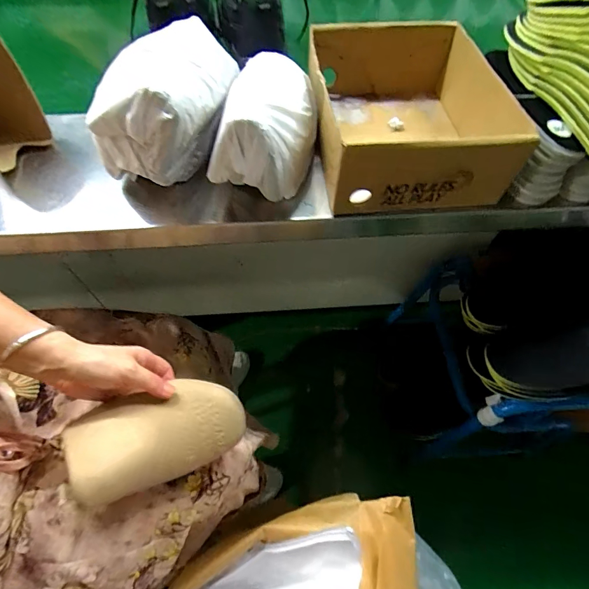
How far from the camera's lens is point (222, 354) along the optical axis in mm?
777

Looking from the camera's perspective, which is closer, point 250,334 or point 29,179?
point 29,179

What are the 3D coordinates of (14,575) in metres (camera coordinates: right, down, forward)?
(-0.283, 0.284, 0.364)

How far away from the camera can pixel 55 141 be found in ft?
1.670

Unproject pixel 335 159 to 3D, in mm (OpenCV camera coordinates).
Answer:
(46, -151, 403)

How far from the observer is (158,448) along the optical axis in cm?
38.3

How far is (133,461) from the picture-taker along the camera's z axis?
36.2 centimetres

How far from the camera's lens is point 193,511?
0.459m

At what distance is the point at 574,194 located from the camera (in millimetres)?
459

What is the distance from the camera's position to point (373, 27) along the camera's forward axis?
1.673 feet

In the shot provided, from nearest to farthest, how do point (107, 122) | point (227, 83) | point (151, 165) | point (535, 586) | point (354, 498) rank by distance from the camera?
point (107, 122) → point (151, 165) → point (227, 83) → point (354, 498) → point (535, 586)

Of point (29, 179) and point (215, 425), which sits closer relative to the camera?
point (215, 425)

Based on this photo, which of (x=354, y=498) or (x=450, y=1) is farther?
(x=450, y=1)

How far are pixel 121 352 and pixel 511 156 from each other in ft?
1.567

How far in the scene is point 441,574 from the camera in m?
0.511

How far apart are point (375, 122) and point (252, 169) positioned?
263 millimetres

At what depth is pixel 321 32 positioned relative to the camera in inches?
19.43

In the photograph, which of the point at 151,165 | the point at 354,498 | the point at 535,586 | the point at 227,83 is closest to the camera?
the point at 151,165

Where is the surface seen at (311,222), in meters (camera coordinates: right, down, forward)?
(0.021, -0.090, 0.451)

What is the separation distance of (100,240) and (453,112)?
52.8 centimetres

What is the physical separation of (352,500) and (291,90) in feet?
1.909

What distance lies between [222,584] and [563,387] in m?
0.591

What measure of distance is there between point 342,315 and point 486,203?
0.769 meters
